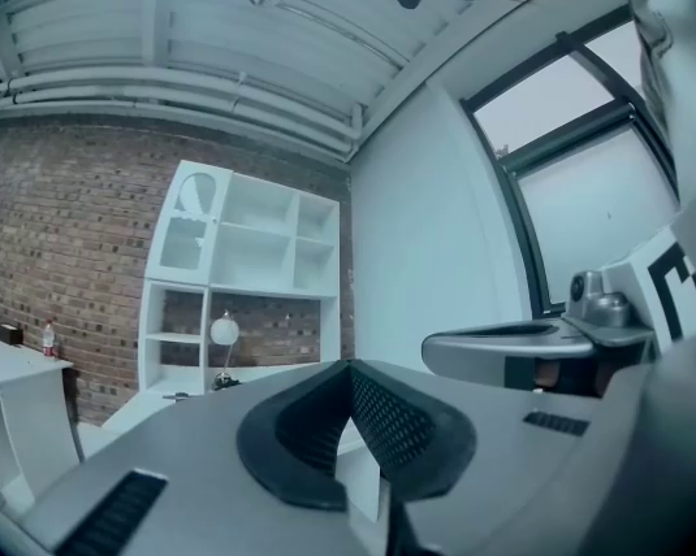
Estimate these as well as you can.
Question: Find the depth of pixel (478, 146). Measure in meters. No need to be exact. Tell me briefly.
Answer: Seen from the camera, pixel (478, 146) lies at a depth of 0.81 meters.

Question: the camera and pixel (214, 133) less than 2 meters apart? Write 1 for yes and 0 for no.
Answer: 1

